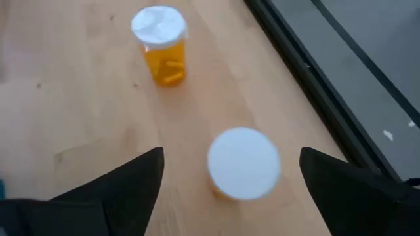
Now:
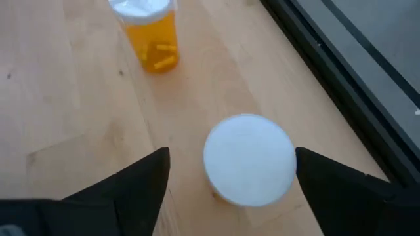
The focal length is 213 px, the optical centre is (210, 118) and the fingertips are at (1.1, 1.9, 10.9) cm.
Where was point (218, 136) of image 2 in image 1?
[220, 144]
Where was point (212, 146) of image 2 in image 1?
[216, 153]
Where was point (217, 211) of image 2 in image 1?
[216, 206]
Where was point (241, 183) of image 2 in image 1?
[237, 180]
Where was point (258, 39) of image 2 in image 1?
[256, 59]
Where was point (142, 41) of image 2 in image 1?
[156, 61]
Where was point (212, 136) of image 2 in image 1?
[215, 145]
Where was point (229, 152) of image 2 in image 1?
[228, 157]
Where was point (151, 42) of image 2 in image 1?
[164, 62]
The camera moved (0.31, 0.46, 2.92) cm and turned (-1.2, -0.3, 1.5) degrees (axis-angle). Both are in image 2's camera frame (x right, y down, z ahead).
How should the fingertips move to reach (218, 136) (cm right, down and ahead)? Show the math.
Same point in image 1: (220, 144)
Lens distortion: small
Corrected for the turn = (220, 144) rotated by (1.2, 0.3, -1.5) degrees = (222, 139)
Parallax in x = 222 - 218 = 4 px, too small to triangulate
Depth ≈ 10.4 cm
Right of the camera = (x - centre x) * depth / focal length = (218 - 210) * 10.4 / 213 = 0.4 cm
Down from the camera = (y - centre y) * depth / focal length = (136 - 118) * 10.4 / 213 = 0.9 cm
Offset = (right, down, depth) - fingertips = (0.4, 0.9, 10.4) - (1.1, 1.9, 10.9) = (-0.7, -1.0, -0.5) cm
Would the fingertips close on that exact spot? maybe
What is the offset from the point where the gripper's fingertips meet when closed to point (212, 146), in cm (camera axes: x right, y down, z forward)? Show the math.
Same point in image 1: (216, 153)
Lens distortion: small
Corrected for the turn = (216, 153) rotated by (1.2, 0.3, -1.5) degrees = (218, 148)
Parallax in x = 218 - 212 = 6 px, too small to triangulate
Depth ≈ 10.2 cm
Right of the camera = (x - centre x) * depth / focal length = (212 - 210) * 10.2 / 213 = 0.1 cm
Down from the camera = (y - centre y) * depth / focal length = (146 - 118) * 10.2 / 213 = 1.3 cm
Offset = (right, down, depth) - fingertips = (0.1, 1.3, 10.2) - (1.1, 1.9, 10.9) = (-1.0, -0.6, -0.7) cm
Would the fingertips close on that exact spot? yes
